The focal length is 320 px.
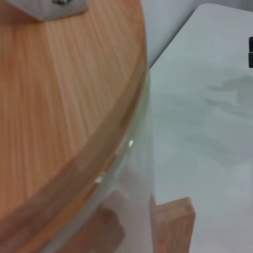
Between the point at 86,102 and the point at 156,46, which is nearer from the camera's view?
the point at 86,102

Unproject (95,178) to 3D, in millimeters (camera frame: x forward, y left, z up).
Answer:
(72, 7, -12)

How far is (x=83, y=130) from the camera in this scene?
65mm

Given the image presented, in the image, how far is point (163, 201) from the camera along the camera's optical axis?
374 millimetres

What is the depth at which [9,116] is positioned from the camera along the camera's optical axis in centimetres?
6.9

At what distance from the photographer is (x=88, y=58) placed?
7.8 centimetres

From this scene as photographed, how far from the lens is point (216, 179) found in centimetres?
38.4

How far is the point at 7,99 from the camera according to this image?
0.236ft

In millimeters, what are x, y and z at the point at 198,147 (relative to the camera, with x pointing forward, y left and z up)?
(415, -94, -28)

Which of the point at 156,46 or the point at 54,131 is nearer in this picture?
the point at 54,131

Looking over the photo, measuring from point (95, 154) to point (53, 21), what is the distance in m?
0.043

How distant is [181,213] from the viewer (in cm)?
22.8

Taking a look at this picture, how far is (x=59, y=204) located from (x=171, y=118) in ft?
1.291

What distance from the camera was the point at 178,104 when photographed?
1.521 feet

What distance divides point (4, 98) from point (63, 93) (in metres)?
0.013

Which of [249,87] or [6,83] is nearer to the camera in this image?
[6,83]

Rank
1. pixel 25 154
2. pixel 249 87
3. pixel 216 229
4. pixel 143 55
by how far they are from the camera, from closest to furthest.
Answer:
pixel 25 154 → pixel 143 55 → pixel 216 229 → pixel 249 87

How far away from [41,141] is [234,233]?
32.9cm

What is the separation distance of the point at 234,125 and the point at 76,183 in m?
0.396

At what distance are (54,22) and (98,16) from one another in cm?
1.2

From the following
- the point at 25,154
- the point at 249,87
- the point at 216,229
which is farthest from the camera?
the point at 249,87

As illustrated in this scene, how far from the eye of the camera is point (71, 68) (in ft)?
0.251

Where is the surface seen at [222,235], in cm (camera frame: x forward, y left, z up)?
(34.3, -10.3, -11.7)
